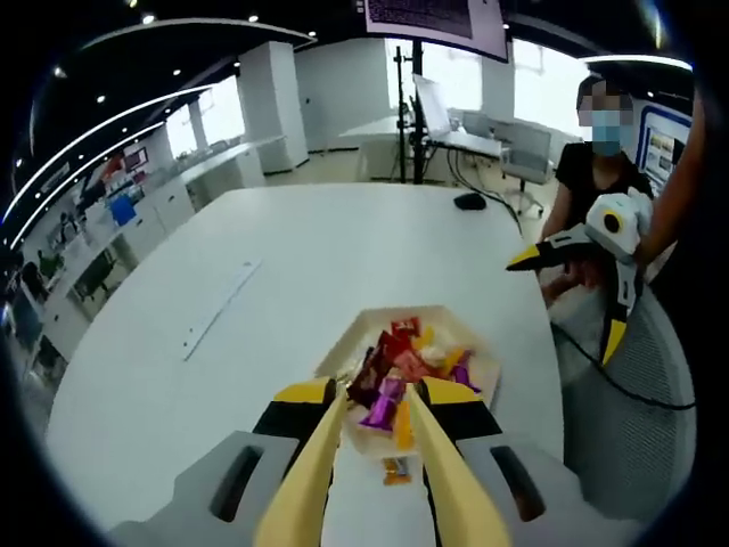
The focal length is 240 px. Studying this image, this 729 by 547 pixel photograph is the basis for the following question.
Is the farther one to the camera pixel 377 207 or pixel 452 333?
pixel 377 207

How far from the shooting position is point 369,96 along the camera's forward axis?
137.69 inches

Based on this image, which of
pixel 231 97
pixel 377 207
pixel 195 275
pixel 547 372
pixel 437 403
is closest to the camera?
pixel 437 403

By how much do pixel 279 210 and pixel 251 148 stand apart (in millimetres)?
2545

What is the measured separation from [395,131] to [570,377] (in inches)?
86.61

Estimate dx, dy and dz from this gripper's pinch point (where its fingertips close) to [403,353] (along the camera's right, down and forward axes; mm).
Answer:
(36, 39, 143)

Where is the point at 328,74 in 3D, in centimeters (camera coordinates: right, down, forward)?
(-86.4, -379.7, 329.4)

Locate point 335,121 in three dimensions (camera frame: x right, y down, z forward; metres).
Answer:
(-0.756, -2.998, 3.930)

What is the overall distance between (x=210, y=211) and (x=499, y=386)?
1.087 meters

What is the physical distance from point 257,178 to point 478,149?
2874 mm

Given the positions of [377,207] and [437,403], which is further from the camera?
[377,207]

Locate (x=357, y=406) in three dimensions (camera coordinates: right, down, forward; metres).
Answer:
(-0.020, 0.150, 0.250)

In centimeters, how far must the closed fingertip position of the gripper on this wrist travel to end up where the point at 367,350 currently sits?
19.4

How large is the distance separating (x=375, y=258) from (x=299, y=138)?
428.8 cm

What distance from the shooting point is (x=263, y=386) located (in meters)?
0.278

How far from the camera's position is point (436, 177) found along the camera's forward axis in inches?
98.04

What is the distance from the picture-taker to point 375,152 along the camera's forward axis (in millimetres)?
2103

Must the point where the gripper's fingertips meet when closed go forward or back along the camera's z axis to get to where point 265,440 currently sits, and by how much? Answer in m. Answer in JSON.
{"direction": "back", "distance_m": 0.068}

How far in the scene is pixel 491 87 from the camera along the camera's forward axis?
9.389 ft

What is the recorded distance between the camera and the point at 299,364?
30.6cm

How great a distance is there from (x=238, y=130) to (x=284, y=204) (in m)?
4.807

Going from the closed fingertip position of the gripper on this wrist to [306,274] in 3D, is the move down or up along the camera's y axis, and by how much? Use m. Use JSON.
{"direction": "up", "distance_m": 0.055}

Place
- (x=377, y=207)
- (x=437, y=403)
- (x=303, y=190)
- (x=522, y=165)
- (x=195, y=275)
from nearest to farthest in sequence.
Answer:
(x=437, y=403)
(x=195, y=275)
(x=377, y=207)
(x=303, y=190)
(x=522, y=165)

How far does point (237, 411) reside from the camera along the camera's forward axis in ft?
0.808

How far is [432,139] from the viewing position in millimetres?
696

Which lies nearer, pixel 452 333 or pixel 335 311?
pixel 452 333

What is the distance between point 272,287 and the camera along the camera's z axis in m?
0.428
